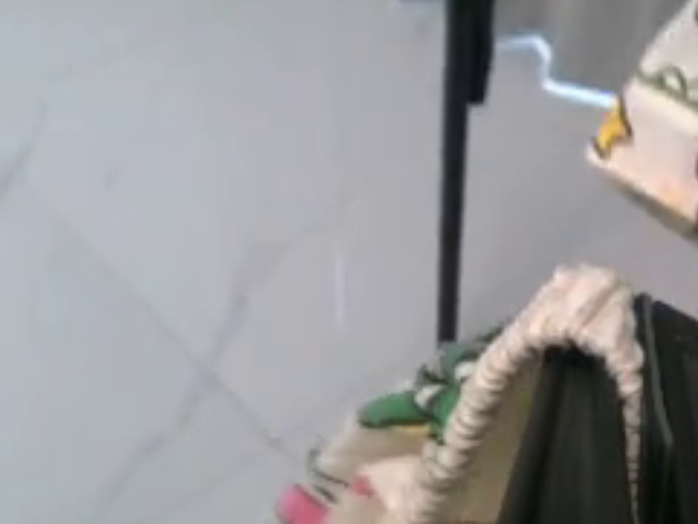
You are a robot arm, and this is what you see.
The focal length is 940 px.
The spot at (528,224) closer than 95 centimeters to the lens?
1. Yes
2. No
2. No

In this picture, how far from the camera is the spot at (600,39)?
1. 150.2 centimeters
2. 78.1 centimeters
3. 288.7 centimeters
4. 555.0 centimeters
1. 150.2 centimeters

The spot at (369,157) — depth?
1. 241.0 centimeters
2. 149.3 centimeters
2. 149.3 centimeters

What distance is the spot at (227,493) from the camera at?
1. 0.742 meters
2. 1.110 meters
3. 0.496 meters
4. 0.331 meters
2. 1.110 meters

